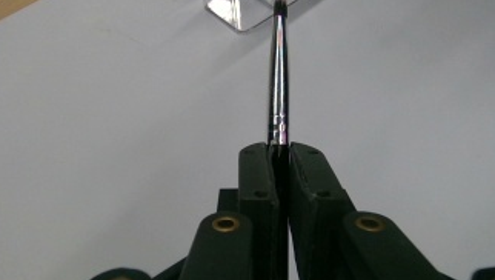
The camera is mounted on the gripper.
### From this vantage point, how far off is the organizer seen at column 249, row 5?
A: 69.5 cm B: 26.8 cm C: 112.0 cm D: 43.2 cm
B

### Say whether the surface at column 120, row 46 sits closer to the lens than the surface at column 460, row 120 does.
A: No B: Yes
A

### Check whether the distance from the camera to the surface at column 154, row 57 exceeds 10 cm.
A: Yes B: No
A

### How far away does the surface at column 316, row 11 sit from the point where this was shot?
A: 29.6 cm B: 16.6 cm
A

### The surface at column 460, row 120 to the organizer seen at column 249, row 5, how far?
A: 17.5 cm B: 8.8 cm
A

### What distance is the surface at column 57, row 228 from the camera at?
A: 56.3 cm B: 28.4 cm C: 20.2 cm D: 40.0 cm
C

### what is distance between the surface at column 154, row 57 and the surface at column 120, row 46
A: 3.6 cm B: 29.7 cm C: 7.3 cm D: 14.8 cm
A

